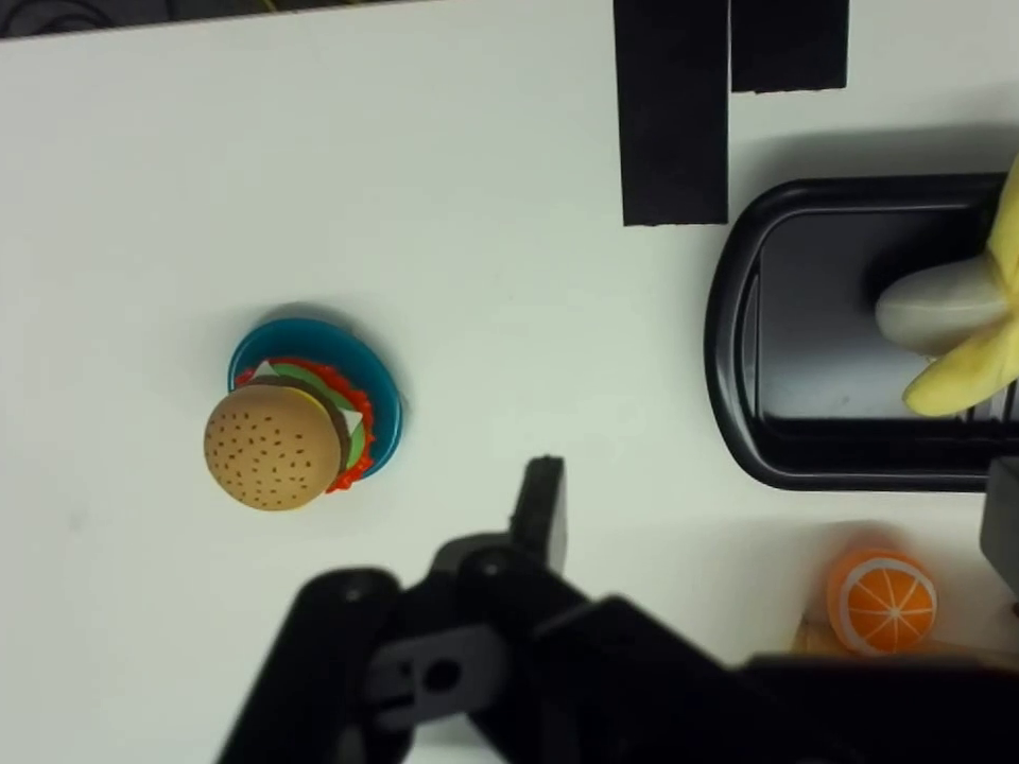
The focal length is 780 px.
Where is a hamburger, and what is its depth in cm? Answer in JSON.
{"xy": [290, 426], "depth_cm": 37.3}
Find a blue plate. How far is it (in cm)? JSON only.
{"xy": [304, 337], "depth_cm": 40.8}
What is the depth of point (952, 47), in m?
0.34
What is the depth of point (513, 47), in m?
0.35
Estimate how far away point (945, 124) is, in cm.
34.7
